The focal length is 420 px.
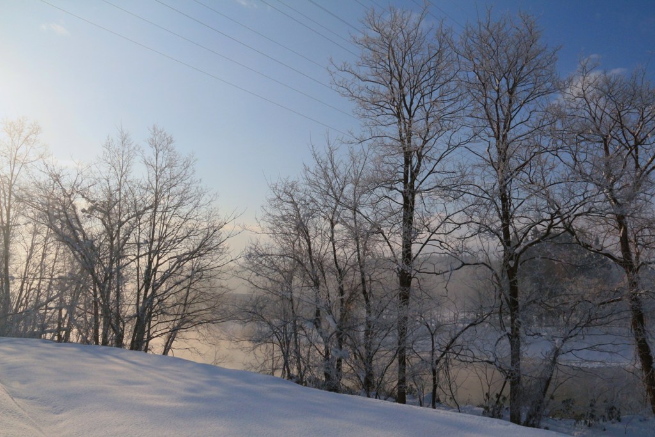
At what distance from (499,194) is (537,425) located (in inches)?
210

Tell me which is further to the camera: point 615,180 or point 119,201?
point 119,201

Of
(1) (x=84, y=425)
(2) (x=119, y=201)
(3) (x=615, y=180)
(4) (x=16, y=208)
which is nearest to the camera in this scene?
(1) (x=84, y=425)

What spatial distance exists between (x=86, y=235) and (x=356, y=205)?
28.1 feet

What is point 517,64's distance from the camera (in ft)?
37.3

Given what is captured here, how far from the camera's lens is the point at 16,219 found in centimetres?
2050

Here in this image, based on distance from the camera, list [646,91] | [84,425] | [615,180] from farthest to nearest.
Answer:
1. [646,91]
2. [615,180]
3. [84,425]

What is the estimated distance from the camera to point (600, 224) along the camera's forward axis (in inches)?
414

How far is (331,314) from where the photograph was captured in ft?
37.0

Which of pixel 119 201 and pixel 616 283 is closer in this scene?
pixel 616 283

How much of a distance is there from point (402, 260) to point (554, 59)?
266 inches

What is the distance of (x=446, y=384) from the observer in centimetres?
1079

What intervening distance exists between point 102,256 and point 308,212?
6.94m

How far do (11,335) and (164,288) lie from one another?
4.58 metres

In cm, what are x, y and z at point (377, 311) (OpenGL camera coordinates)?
(126, -235, -1066)

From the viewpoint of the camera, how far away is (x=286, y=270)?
12.9 metres

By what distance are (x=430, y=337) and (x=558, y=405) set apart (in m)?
3.87

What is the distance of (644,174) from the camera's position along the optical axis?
10.4 m

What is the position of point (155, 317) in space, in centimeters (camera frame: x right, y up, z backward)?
(-652, -375, -1605)

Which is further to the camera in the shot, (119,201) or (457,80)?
(119,201)

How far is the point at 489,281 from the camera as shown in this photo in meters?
10.9

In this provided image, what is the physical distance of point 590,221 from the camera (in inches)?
407

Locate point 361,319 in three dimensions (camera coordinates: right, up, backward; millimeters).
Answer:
(888, -2622, -11008)
